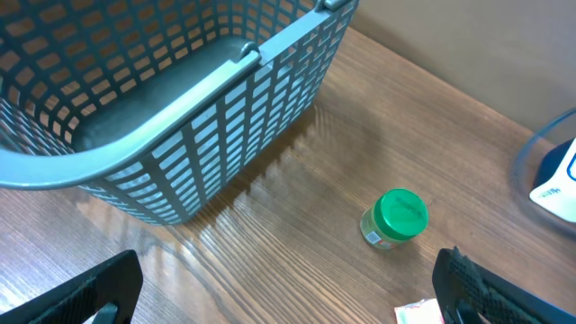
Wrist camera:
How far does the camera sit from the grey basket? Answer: Roughly 50.8 cm from the viewpoint.
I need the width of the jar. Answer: That'd be about 6.3 cm.
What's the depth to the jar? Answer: 37.4 cm.
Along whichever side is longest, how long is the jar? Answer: 9.5 cm or so.
